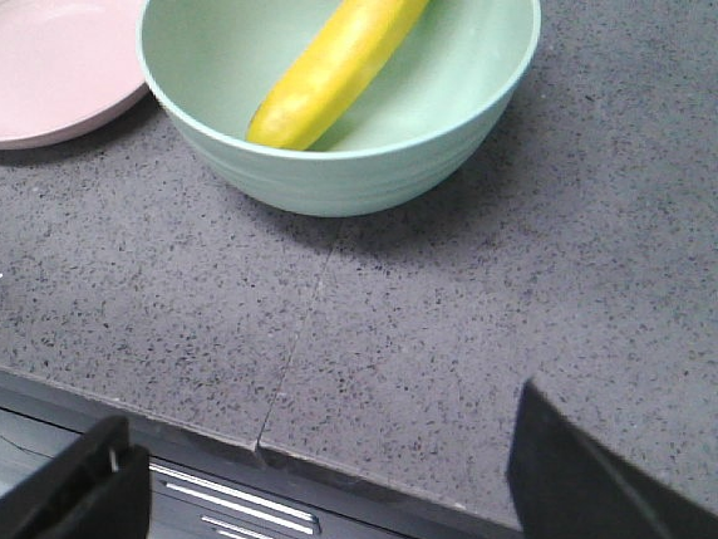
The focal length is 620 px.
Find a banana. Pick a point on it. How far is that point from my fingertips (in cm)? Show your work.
Where the fingertips would meet: at (328, 456), depth ~ 11.7 cm
Banana: at (334, 64), depth ~ 33.9 cm
Forward = object depth - fingertip depth = 33.9 - 11.7 = 22.2 cm
Right of the fingertips ~ 0.9 cm
Down from the fingertips ~ -15.3 cm
Distance = sqrt(forward**2 + right**2 + down**2) = sqrt(22.2**2 + 0.9**2 + (-15.3)**2) = 27.0 cm
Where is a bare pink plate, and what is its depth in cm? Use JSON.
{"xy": [15, 69], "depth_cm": 43.3}
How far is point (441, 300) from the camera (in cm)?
32.5
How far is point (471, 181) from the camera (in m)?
0.364
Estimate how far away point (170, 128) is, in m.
0.400
